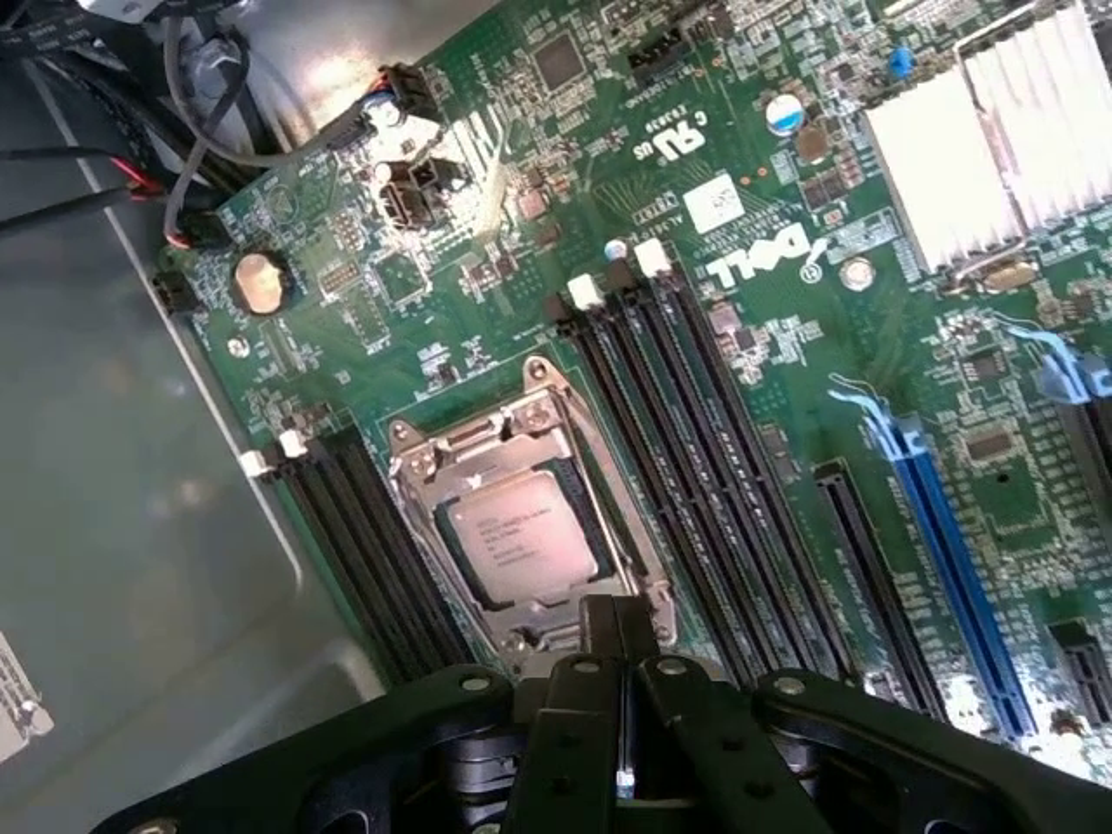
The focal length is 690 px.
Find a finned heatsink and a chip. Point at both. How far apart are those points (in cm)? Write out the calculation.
Finned heatsink: pixel (994, 148), depth: about 15.2 cm
Chip: pixel (558, 59), depth: about 18.5 cm
Offset across the image: about 10.5 cm
Depth offset = 18.5 - 15.2 = 3.3 cm
Total distance = sqrt(offset across the image^2 + depth offset^2) = sqrt(10.5^2 + 3.3^2) = 11.0 cm
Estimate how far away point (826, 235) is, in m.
0.176
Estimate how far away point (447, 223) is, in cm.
20.8
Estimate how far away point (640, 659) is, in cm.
12.1
